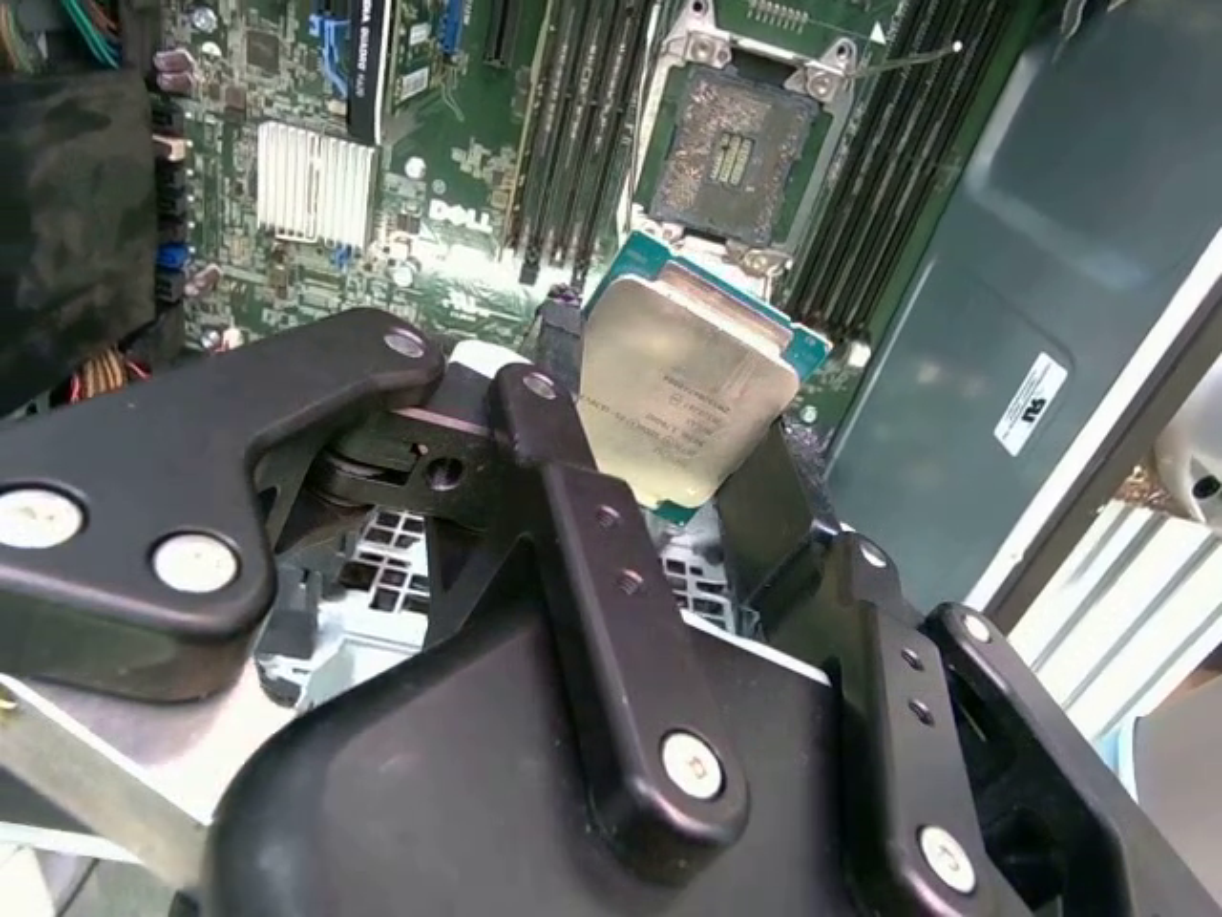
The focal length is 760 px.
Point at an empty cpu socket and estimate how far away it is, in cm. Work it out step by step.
Location: (730, 157)
Edges: (713, 233), (755, 82)
Size in pixels = sqrt((755 - 713)^2 + (233 - 82)^2) = 157 px
Real size: about 5.7 cm
Depth = focal length * real size / size in pixels = 760 * 5.7 / 157 = 27.6 cm
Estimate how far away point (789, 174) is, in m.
0.300
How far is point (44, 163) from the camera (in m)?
0.226
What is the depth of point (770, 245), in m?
0.315
